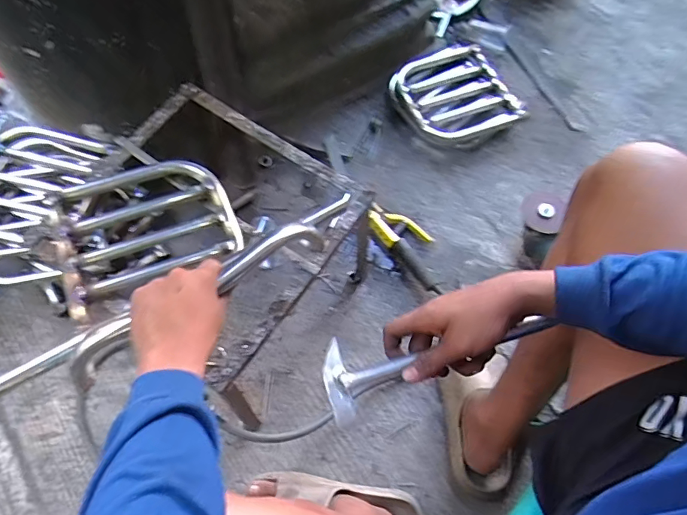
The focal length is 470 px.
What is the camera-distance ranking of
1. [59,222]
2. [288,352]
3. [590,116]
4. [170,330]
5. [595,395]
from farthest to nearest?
[590,116] > [288,352] > [59,222] > [595,395] > [170,330]

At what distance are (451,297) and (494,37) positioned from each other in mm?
1021

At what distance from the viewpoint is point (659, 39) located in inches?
51.09

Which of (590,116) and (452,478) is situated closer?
(452,478)

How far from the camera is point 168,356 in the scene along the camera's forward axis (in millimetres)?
413

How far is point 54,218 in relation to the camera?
663 mm

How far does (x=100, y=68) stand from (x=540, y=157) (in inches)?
36.41

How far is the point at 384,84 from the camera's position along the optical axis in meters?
1.16

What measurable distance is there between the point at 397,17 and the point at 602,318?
2.979 ft

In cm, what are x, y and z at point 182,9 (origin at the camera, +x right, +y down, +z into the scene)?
(-26.0, -39.6, 78.3)

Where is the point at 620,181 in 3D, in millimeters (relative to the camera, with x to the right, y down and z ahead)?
(304, -82, 532)

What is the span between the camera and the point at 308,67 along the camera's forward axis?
106.6cm

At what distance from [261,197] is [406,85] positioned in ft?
1.38

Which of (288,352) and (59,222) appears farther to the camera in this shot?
(288,352)

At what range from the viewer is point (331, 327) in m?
0.94

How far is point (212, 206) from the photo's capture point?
712 millimetres

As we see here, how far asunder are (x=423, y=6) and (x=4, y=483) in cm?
127.1

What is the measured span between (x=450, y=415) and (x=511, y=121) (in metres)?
0.67

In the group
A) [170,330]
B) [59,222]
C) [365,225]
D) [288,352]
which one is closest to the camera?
[170,330]

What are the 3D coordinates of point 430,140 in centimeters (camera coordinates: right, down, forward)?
(19.8, -26.2, 109.6)

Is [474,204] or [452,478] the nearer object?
[452,478]

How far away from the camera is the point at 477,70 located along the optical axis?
1167 mm

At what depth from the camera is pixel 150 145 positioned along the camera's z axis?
3.465 feet
